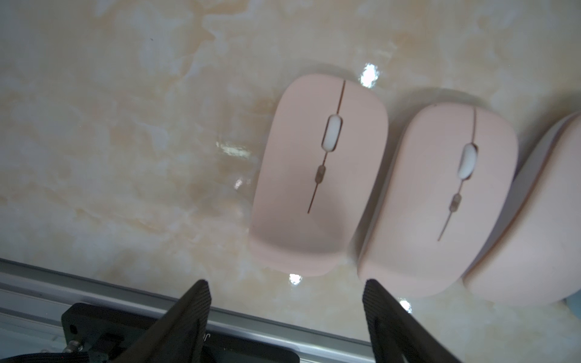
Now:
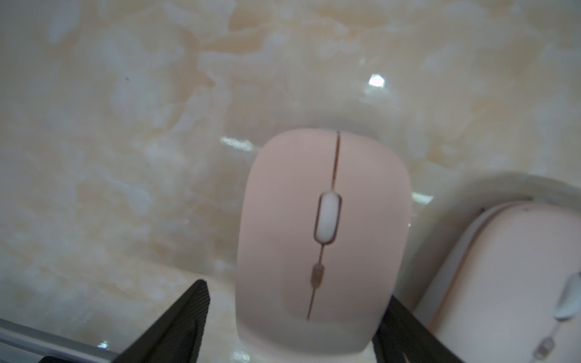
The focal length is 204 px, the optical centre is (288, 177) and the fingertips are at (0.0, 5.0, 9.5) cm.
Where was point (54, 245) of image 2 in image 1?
[89, 187]
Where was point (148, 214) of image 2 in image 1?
[166, 149]
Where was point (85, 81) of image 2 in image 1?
[119, 43]
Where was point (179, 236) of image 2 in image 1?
[192, 166]
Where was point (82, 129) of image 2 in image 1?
[115, 82]
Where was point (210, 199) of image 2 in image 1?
[214, 131]
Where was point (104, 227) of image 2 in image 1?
[131, 165]
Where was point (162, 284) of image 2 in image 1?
[177, 213]
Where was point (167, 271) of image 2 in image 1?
[181, 200]
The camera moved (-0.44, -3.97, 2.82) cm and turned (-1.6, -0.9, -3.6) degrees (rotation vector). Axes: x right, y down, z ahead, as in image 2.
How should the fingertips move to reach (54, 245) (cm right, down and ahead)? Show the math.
Match in image 1: (89, 187)
Lens distortion: small
With the camera's turn undone = (89, 187) rotated by (1.6, 0.9, 3.6) degrees = (95, 169)
Shift in y = 169 − 245 = -76 px
Pixels from centre = 169 − 177 = -8 px
Depth = (focal length × move down − pixels from centre × move ahead) ÷ shift = (204 × (-3.97) − (-8) × 2.82) ÷ (-76) = (-809.88 − (-22.56)) ÷ (-76) = -787.32 ÷ (-76) = 10.4 cm
Right of the camera ≈ -12.0 cm
Down from the camera ≈ 3.3 cm
From the fingertips = (right, down, depth) − fingertips = (-12.0, 3.3, 10.4) − (0.0, 5.0, 9.5) = (-12.0, -1.7, 0.9) cm
Would closing now pinch that exact spot? no
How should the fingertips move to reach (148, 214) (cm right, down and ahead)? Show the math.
Match in image 1: (166, 149)
Lens distortion: small
With the camera's turn undone = (166, 149) rotated by (1.6, 0.9, 3.6) degrees = (172, 136)
Shift in y = 136 − 214 = -78 px
Pixels from centre = 136 − 177 = -41 px
Depth = (focal length × move down − pixels from centre × move ahead) ÷ shift = (204 × (-3.97) − (-41) × 2.82) ÷ (-78) = (-809.88 − (-115.62)) ÷ (-78) = -694.26 ÷ (-78) = 8.9 cm
Right of the camera = (x − centre x) × depth ÷ focal length = (148 − 288) × 8.9 ÷ 204 = -6.1 cm
Down from the camera = (y − centre y) × depth ÷ focal length = (214 − 177) × 8.9 ÷ 204 = 1.6 cm
From the fingertips = (right, down, depth) − fingertips = (-6.1, 1.6, 8.9) − (0.0, 5.0, 9.5) = (-6.1, -3.4, -0.6) cm
Would closing now pinch that exact spot? no
